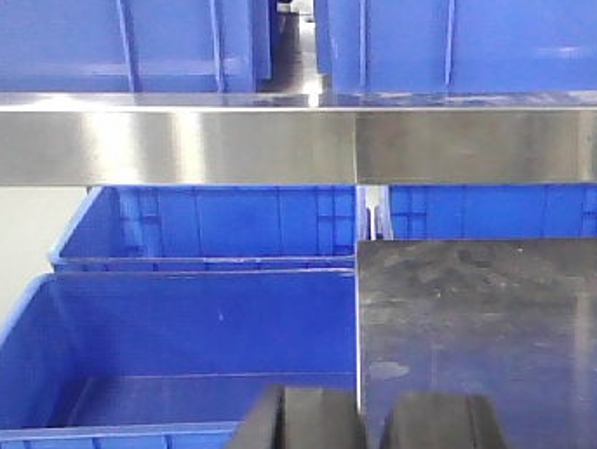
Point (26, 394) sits 1099 mm from the camera.
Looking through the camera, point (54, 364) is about 1204 mm away.
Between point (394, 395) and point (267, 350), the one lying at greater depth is point (267, 350).
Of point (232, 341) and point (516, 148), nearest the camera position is point (516, 148).
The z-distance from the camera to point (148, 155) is 632 mm.
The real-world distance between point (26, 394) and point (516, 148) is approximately 751 mm.
